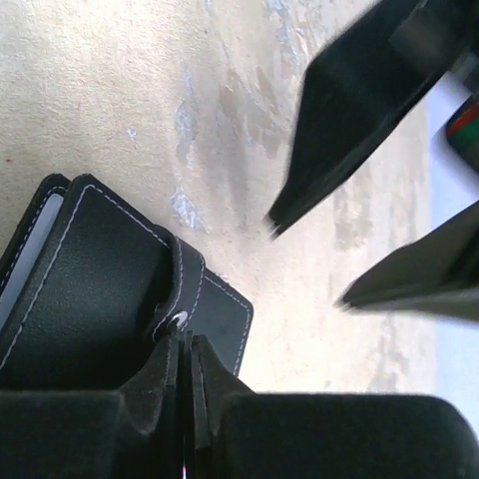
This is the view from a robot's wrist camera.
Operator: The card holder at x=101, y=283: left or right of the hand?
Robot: left
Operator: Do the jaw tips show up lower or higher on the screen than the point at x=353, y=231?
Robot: lower
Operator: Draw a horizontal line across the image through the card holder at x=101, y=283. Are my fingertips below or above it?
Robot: below
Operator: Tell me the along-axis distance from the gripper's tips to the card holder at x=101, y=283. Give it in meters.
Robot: approximately 0.009 m
